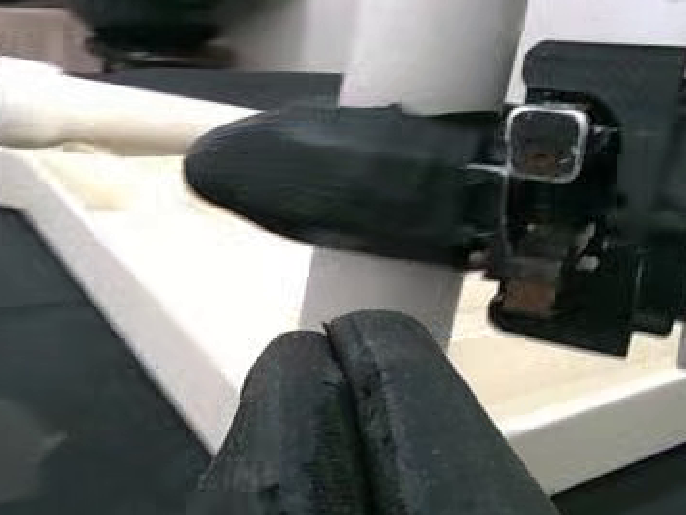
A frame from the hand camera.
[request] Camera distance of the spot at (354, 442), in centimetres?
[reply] 7.0
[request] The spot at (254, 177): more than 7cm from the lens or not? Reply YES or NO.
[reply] YES
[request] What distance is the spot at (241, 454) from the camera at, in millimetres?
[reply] 68
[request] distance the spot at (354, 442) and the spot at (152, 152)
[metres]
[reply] 0.447
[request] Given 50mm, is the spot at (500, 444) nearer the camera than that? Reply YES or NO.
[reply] NO
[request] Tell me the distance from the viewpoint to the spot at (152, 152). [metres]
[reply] 0.492
